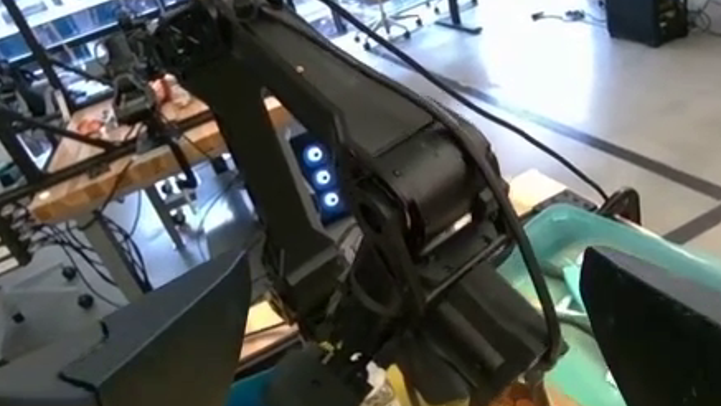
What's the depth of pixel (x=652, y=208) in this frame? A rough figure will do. ~198 cm
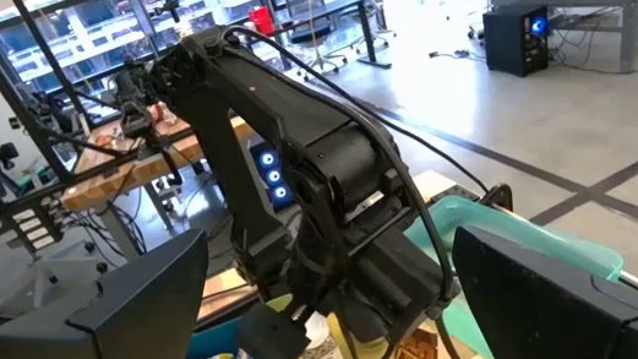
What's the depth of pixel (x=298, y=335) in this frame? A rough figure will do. ~35 cm
